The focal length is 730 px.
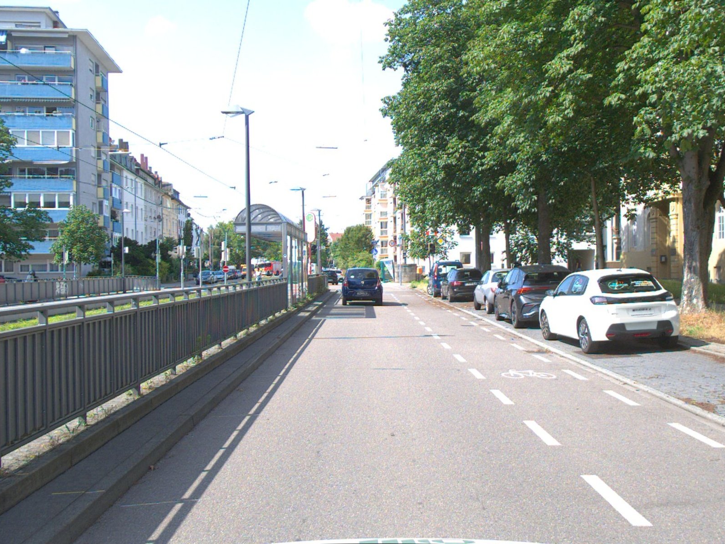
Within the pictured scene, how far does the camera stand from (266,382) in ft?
32.8

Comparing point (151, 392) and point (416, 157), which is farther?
point (416, 157)

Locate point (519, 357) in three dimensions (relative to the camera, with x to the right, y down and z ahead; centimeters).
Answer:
(280, 145, 1306)

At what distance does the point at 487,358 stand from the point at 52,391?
8.82 meters

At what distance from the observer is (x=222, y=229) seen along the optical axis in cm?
6808

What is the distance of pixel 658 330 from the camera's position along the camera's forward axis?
12882mm

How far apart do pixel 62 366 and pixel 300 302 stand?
1992 cm

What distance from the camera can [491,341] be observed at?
16.0 meters

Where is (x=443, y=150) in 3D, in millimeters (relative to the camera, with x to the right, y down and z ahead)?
(3381, -4842, 30454)

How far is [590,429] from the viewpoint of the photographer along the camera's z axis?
7.08 metres

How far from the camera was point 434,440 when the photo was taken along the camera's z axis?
6.61m

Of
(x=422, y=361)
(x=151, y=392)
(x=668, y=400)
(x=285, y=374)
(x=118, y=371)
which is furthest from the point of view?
(x=422, y=361)

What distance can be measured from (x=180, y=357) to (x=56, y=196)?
64443mm

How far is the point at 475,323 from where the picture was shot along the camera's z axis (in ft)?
68.0

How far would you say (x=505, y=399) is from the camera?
28.7ft

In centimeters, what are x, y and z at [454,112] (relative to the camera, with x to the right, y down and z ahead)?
(364, -603, 2894)

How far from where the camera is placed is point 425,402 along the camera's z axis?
335 inches

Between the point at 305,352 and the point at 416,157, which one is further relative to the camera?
the point at 416,157

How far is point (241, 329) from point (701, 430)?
8.52 metres

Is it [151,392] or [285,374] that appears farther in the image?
[285,374]

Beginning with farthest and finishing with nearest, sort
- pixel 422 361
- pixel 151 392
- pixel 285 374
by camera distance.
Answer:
pixel 422 361
pixel 285 374
pixel 151 392

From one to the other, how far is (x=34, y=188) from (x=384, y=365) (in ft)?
209

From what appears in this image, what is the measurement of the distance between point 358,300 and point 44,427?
83.1 feet
